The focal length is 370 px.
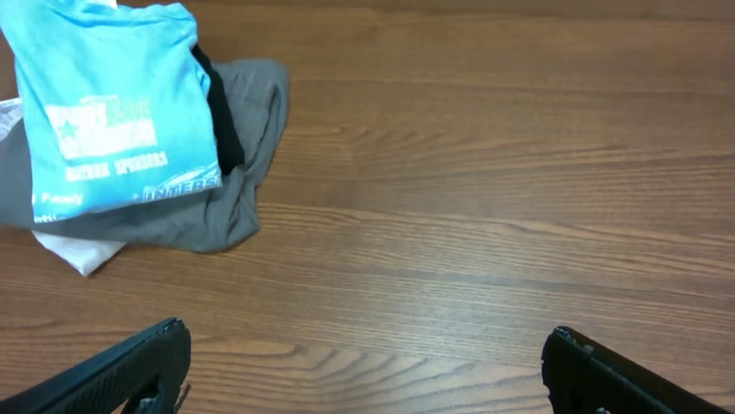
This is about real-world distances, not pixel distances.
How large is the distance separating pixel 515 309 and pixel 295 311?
0.238 metres

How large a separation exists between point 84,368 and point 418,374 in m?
0.353

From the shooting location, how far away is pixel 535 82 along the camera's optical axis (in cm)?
53.8

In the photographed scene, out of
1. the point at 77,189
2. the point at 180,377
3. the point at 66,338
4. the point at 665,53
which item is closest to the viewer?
the point at 180,377

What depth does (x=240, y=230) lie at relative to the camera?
0.427m

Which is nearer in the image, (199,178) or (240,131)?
(199,178)

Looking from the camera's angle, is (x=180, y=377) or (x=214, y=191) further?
(x=214, y=191)

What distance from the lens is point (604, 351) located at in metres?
0.077

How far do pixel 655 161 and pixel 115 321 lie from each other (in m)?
0.673

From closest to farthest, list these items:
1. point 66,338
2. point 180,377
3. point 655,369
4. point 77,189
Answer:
1. point 180,377
2. point 77,189
3. point 655,369
4. point 66,338

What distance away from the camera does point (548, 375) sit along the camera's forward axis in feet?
0.309

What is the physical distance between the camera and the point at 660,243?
1.395ft

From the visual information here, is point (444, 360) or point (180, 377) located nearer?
point (180, 377)

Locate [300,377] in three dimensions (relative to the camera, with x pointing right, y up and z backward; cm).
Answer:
(-6.7, -17.2, -37.5)

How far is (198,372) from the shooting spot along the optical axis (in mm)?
380

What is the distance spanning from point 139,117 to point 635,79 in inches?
25.14

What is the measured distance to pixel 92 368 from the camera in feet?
0.216

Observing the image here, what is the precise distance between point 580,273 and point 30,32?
0.607 metres

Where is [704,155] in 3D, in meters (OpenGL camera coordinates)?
(0.434, 0.066, -0.474)

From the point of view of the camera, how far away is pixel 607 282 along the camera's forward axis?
0.408 m

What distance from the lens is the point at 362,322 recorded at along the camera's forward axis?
398 millimetres

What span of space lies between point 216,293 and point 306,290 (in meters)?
0.100

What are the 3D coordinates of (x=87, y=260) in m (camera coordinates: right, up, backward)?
(-0.307, -0.059, -0.407)
